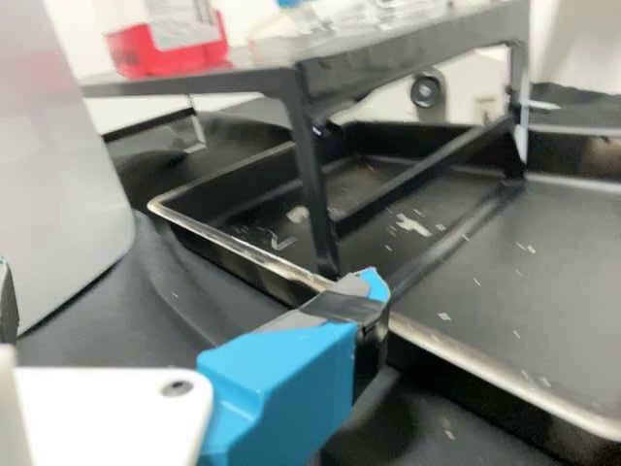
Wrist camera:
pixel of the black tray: (543, 292)
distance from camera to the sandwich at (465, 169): no sandwich in this image
